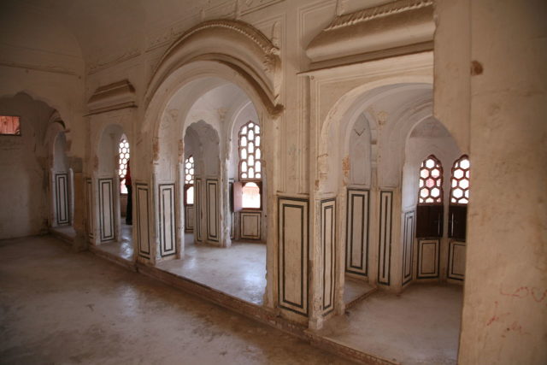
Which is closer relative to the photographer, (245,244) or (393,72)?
(393,72)

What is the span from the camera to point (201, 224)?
7.91 meters

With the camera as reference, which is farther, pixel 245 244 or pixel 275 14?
pixel 245 244

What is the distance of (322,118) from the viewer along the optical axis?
391 cm

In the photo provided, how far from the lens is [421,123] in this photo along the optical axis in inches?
223

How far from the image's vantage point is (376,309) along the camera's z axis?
15.4ft

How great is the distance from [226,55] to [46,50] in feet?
15.7

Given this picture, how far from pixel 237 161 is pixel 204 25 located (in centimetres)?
357

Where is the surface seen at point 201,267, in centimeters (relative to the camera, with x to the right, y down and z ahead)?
(-123, 144, 624)

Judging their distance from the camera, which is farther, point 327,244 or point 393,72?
point 327,244

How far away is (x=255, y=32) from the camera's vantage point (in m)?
4.41

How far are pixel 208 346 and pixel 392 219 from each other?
10.1ft

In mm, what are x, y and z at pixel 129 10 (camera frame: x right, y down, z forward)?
(-2369, -2826, 6035)

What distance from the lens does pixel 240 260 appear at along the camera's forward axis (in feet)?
22.0

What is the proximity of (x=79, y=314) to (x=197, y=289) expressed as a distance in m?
1.59

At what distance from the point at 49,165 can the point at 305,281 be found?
331 inches

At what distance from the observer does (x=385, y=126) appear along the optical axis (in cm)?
531

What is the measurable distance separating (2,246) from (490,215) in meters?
10.2

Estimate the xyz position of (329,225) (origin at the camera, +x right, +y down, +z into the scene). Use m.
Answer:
(0.65, 0.49, 4.24)

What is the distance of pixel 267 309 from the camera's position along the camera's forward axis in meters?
4.51

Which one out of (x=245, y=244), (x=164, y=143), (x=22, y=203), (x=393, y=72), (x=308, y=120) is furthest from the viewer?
(x=22, y=203)

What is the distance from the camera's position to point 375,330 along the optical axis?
4137mm

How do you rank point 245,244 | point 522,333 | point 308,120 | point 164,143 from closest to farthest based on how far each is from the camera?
point 522,333 → point 308,120 → point 164,143 → point 245,244
